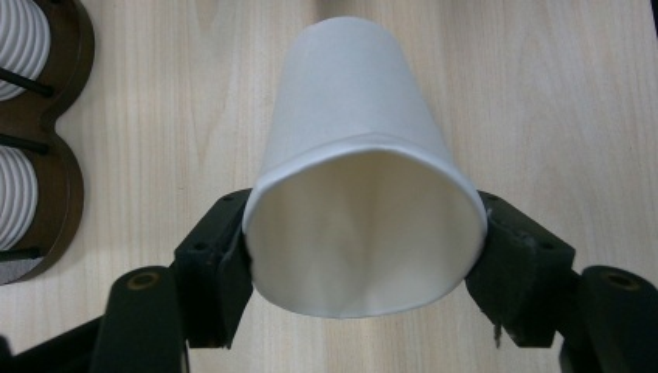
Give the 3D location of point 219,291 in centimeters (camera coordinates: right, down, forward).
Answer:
(-2.2, 2.1, 6.7)

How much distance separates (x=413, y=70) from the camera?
19.5 centimetres

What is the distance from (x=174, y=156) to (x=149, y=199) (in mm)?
31

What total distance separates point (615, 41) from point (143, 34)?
28.3 cm

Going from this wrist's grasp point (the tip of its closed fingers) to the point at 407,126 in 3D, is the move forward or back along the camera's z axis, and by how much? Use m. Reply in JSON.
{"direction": "back", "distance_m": 0.042}

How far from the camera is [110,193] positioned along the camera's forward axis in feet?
0.704

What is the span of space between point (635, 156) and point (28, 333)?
14.53 inches

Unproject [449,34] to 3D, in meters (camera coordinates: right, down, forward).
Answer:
(0.070, -0.088, 0.194)

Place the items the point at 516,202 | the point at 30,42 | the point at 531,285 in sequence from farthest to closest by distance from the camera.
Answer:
1. the point at 30,42
2. the point at 516,202
3. the point at 531,285

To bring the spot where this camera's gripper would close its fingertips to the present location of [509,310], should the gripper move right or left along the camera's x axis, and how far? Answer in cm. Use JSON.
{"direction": "right", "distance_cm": 2.9}

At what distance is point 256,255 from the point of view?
0.261ft

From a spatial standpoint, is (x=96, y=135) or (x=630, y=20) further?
(x=96, y=135)

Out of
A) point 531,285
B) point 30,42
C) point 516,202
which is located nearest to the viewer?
point 531,285

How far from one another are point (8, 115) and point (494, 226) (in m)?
0.288

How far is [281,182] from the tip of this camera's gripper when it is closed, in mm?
51

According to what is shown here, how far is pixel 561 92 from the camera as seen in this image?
182 millimetres

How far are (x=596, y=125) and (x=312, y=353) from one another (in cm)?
19.7

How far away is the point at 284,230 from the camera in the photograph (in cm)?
7.5

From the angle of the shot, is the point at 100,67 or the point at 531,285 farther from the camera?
the point at 100,67

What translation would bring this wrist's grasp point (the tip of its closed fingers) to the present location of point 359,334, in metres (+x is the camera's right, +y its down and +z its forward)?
(0.007, 0.073, 0.070)

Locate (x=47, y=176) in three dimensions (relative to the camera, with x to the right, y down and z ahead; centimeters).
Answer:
(-17.7, -0.7, 20.9)

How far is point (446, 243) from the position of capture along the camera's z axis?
0.260ft

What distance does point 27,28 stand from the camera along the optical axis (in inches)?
8.07

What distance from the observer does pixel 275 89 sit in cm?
20.6

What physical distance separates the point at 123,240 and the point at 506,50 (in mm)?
255

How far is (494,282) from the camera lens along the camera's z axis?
0.256ft
